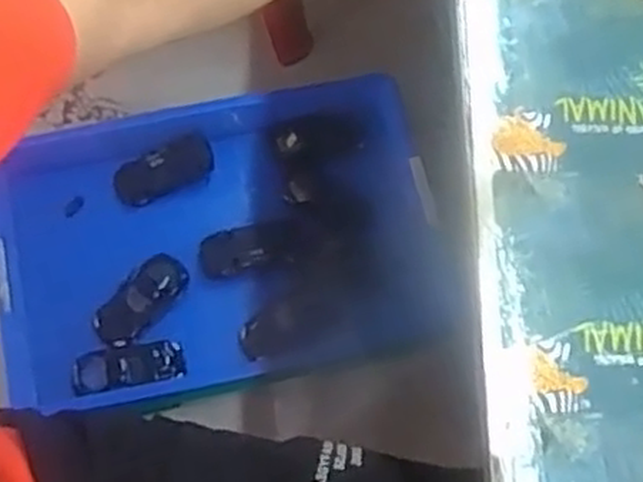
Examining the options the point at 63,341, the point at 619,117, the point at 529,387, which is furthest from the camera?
the point at 63,341

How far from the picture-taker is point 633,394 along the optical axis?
0.477 m

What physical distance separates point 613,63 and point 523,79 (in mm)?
59

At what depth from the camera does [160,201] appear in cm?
121.7

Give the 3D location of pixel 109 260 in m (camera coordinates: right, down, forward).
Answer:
(-0.282, 0.026, 1.183)

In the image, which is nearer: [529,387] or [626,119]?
[529,387]

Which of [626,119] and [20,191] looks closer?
[626,119]

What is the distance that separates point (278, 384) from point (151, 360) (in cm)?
16.3

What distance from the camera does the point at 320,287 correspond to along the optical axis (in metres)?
1.161

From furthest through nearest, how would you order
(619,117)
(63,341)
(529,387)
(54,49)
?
(63,341) > (619,117) > (529,387) > (54,49)

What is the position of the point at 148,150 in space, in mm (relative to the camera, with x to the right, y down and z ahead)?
(-236, -124, 1217)

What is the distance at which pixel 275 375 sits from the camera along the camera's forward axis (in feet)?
3.664

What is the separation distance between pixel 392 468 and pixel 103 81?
957 millimetres

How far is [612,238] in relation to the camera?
0.510m

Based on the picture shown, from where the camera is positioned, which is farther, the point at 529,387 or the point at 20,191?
the point at 20,191

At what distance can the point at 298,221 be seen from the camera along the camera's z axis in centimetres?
120.2

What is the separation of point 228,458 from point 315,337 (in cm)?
53.9

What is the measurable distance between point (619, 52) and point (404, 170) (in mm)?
647

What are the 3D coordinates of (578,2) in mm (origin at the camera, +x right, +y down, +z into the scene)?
(164, -153, 567)

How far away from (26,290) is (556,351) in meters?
0.853

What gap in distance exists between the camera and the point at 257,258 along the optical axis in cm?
118.3

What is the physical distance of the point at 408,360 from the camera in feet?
3.757

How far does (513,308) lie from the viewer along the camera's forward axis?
49.2 cm
